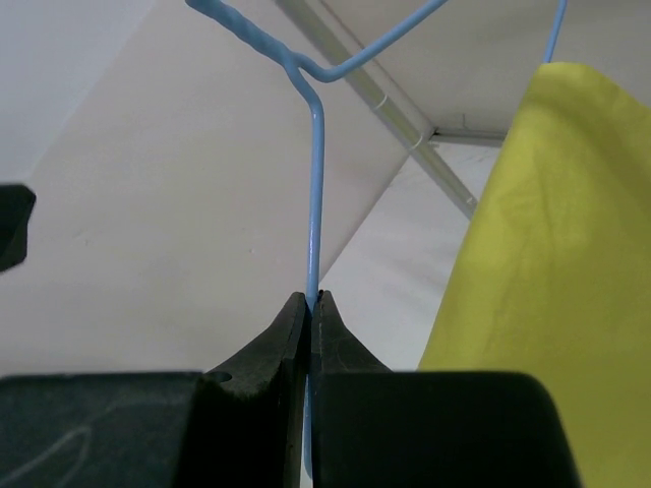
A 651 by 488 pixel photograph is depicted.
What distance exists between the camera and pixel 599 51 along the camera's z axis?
0.450 meters

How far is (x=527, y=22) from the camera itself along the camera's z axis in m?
0.482

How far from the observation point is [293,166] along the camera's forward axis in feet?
2.649

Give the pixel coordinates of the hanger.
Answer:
(317,183)

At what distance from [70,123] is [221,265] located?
1.154ft

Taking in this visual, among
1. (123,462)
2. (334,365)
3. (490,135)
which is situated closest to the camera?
(123,462)

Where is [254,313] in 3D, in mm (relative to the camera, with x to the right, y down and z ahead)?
(-156, 143, 863)

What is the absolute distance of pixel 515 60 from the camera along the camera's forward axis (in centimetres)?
54.9

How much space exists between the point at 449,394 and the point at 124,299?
0.821 m

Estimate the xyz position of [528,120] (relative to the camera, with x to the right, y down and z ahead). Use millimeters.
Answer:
(108, -68, 214)

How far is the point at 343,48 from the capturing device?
0.360 m

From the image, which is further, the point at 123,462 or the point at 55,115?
the point at 55,115

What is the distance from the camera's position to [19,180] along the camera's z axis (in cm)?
59.5

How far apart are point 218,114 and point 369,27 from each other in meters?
0.314

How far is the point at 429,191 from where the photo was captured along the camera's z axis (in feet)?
2.547

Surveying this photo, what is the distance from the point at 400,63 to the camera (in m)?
0.754

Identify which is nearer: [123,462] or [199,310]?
[123,462]
